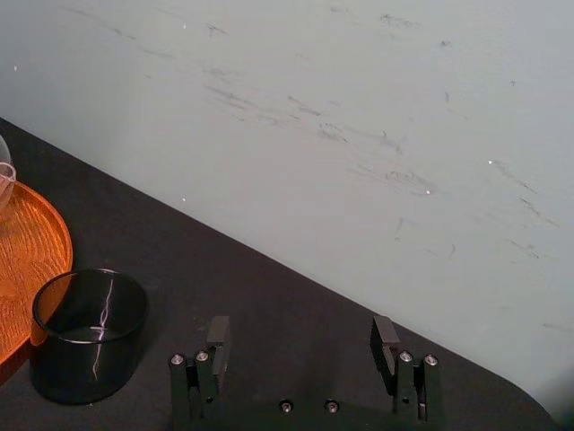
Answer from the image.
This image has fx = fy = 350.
Of the point at 58,250 and the point at 60,180, the one nearer the lens is the point at 58,250.
In camera coordinates, the point at 65,30 has a depth of 424 mm.
The estimated depth of the point at 266,280 from the camera is 398 mm.
The point at 296,116 lies at roughly 372 mm from the camera.
The distance from the point at 296,116 to the point at 58,250 is 263 mm.
Relative to the camera, the point at 380,294 is deeper than the point at 461,218 by 57 mm.
